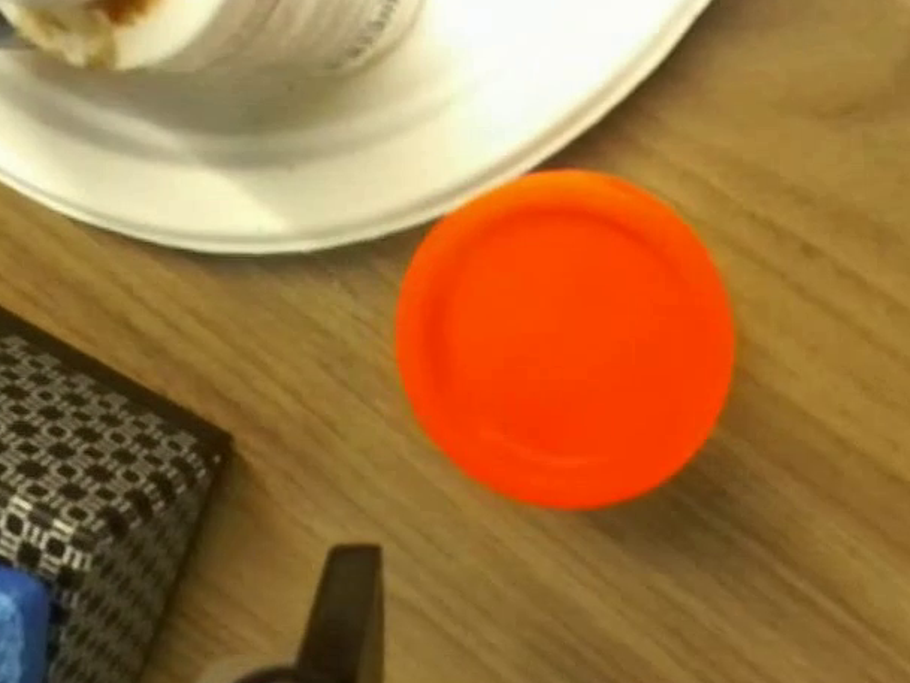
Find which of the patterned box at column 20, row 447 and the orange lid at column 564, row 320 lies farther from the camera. That's the patterned box.
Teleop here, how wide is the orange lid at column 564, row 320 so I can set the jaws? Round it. Around 5 cm, I'd say.
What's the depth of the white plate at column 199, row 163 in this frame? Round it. Estimated at 21 cm.
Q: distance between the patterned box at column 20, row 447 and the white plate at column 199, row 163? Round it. Close to 6 cm.
